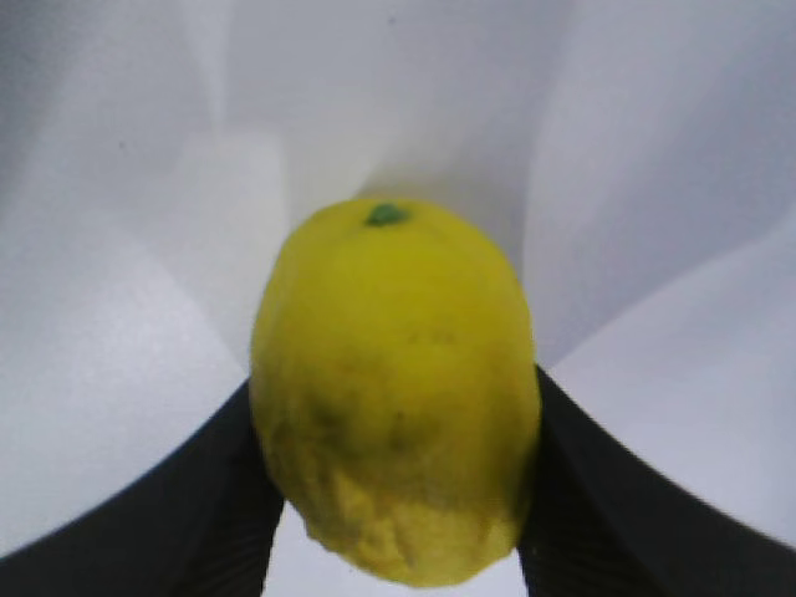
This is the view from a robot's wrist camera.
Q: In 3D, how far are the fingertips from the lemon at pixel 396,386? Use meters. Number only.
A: 0.042
